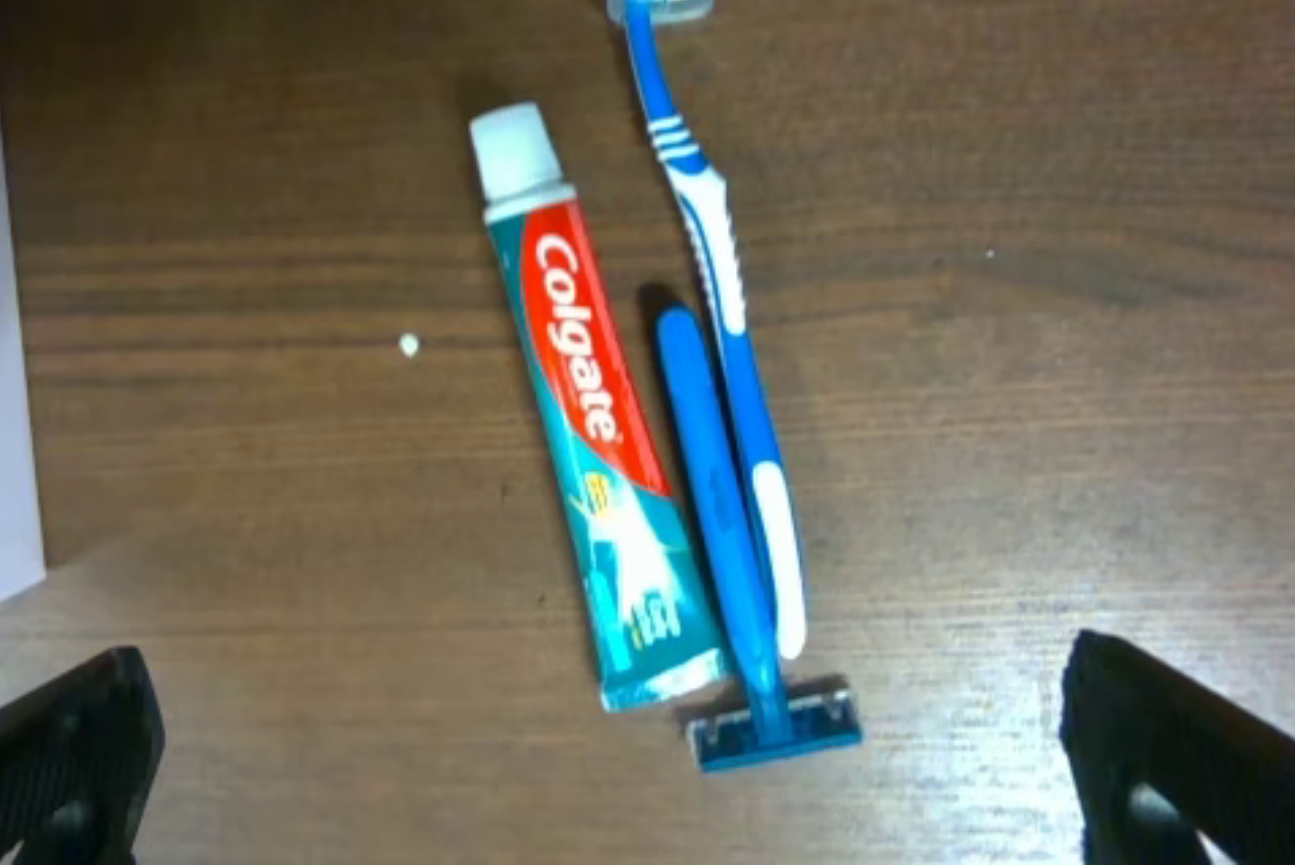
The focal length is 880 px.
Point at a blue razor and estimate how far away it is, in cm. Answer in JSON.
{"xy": [787, 728], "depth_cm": 21.5}
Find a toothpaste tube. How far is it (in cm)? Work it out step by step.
Location: (654, 625)
Endpoints: (524, 103), (668, 695)
Apparent size = √((668 - 524)² + (695 - 103)²) = 609 px
True size ≈ 14.3 cm
Distance = focal length × true size / apparent size = 880 × 14.3 / 609 = 20.7 cm
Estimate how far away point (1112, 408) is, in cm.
20.7
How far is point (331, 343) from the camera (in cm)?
22.2
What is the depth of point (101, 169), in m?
0.222
